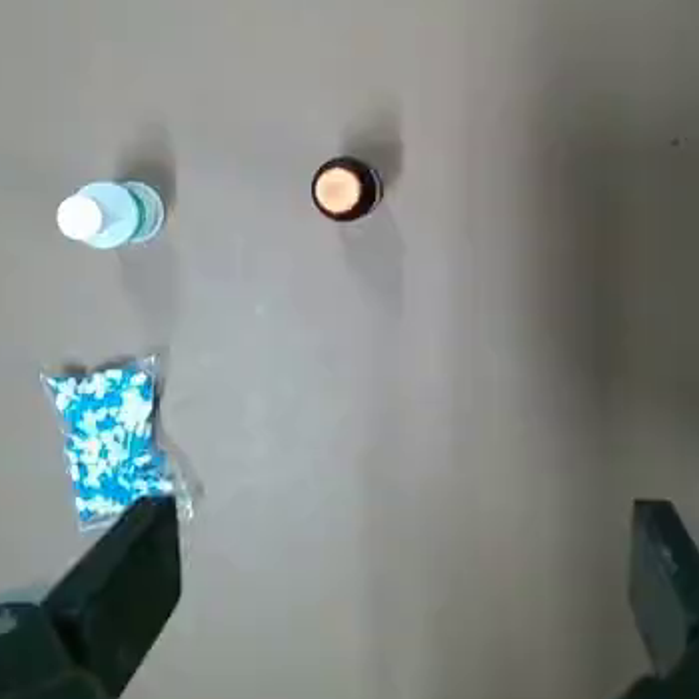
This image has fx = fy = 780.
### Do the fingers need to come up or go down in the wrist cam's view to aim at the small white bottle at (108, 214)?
Up.

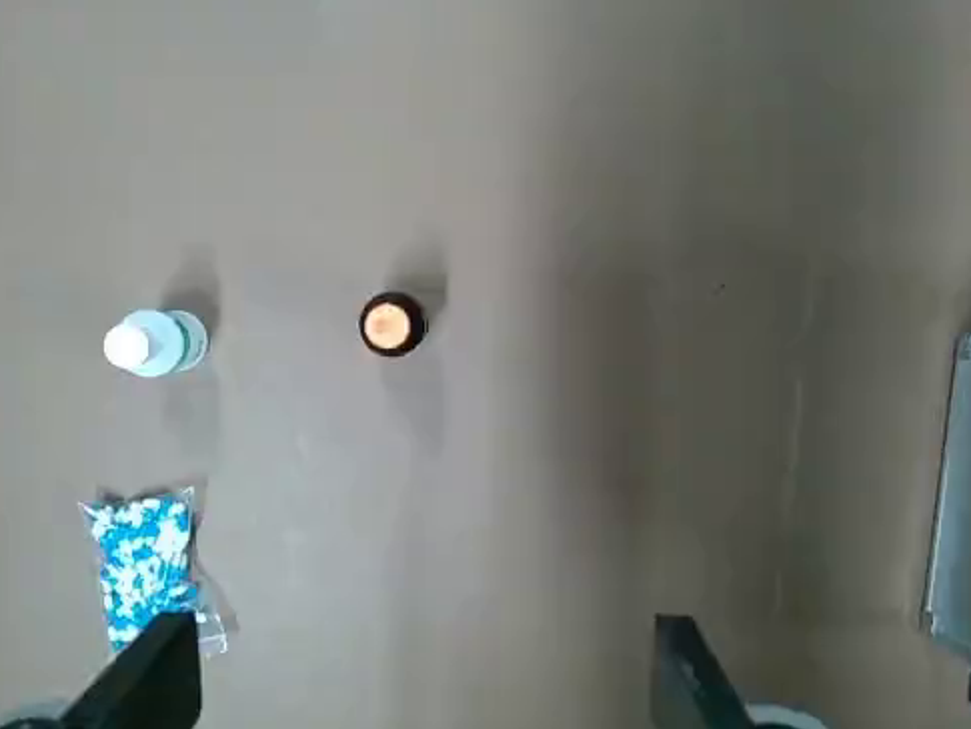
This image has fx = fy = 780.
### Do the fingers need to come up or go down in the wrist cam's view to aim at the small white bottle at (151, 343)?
Up.

